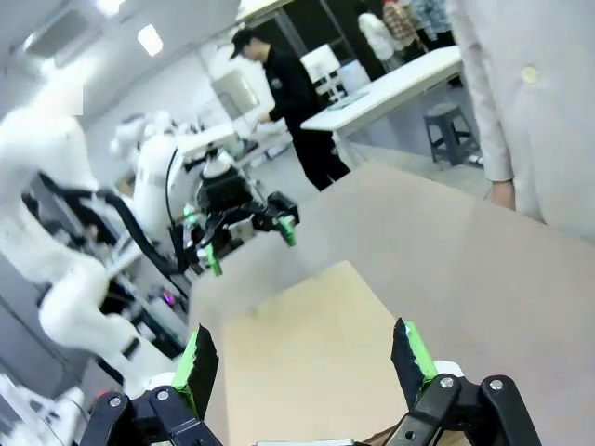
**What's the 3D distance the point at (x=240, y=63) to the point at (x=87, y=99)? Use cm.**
Around 255.6 cm

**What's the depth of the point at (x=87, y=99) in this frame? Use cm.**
Around 349.1 cm

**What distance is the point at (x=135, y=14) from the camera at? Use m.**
Around 2.433 m

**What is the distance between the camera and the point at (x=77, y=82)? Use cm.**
Around 280.5 cm

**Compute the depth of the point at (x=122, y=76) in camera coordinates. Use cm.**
Around 374.1 cm

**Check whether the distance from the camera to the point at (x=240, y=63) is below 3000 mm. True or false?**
False

